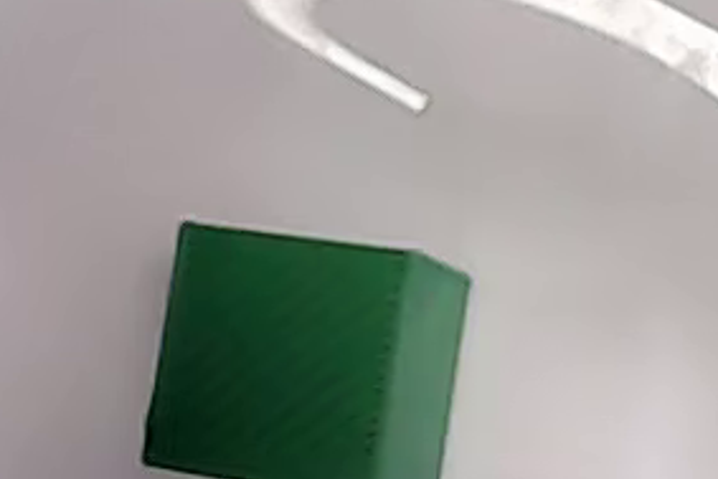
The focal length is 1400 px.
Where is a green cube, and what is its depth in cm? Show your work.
Location: (308, 353)
Edge pixels: (164, 343), (452, 387)
Size in the image = √((452 - 164)² + (387 - 343)²) = 291 px
True size ≈ 2.6 cm
Distance = focal length × true size / size in the image = 1400 × 2.6 / 291 = 12.5 cm
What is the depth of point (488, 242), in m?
0.128
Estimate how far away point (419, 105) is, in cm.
13.1
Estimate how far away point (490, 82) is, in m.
0.129
